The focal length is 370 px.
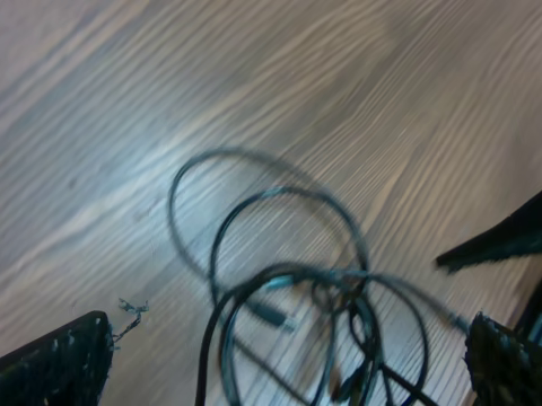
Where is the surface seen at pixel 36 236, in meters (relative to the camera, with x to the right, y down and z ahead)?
(-0.165, 0.023, 0.268)

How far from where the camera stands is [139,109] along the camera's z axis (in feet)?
0.99

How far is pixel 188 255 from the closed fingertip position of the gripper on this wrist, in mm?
209

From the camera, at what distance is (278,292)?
30.6 centimetres

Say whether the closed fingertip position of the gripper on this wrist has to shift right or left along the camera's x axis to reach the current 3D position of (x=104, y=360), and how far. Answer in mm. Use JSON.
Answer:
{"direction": "left", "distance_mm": 47}

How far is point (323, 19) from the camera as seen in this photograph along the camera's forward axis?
1.204ft

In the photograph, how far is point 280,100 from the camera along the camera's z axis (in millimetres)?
338

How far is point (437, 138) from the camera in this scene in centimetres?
37.9

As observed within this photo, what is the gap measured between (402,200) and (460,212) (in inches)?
2.78

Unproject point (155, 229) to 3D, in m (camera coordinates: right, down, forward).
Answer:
(-0.089, 0.020, 0.290)

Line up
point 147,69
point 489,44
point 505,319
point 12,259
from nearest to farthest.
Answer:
point 12,259, point 147,69, point 505,319, point 489,44

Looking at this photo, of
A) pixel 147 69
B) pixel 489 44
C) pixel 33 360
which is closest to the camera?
pixel 33 360

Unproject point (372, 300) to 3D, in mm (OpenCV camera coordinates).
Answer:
(92, 88, 326)

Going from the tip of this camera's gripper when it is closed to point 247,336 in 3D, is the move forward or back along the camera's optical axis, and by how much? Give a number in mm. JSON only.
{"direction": "forward", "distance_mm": 198}

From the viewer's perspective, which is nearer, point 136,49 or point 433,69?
point 136,49

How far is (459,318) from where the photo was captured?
34.7 cm

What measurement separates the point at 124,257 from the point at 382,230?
0.22 m

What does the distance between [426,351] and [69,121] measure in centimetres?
36.1

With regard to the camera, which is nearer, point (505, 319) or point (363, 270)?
point (363, 270)

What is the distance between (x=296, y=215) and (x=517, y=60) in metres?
0.36

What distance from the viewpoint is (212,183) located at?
308 millimetres

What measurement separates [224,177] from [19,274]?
15.9 centimetres

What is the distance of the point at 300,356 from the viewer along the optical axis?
0.988ft

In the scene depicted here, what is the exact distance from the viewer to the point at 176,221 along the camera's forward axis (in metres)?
0.29

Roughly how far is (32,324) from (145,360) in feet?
0.26

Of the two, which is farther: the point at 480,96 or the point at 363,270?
the point at 480,96

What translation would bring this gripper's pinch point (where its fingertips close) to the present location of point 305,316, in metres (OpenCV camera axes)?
(0.024, 0.062, 0.213)
